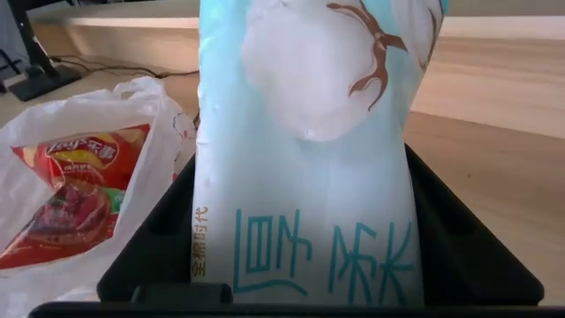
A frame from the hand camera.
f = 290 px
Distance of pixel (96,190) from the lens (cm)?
28.9 cm

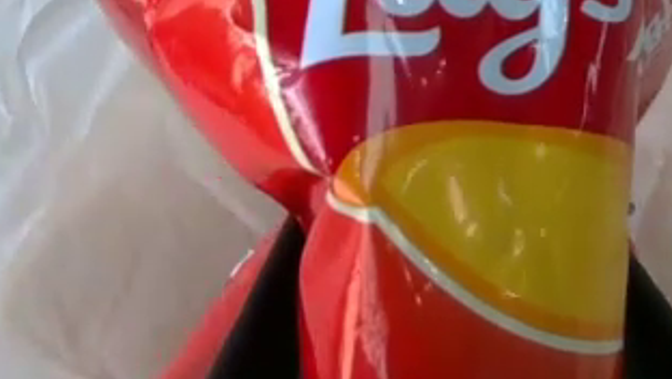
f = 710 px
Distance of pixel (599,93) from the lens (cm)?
6.2 cm

